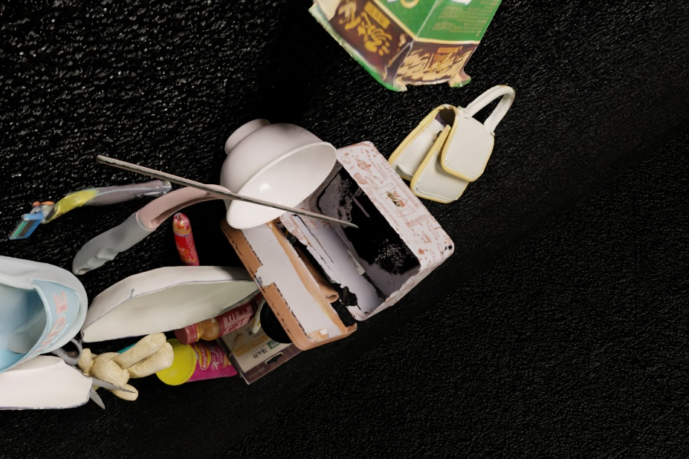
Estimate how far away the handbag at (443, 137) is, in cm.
91.2
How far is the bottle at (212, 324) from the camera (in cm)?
99.5
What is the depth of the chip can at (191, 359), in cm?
112.4
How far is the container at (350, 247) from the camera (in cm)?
100.8
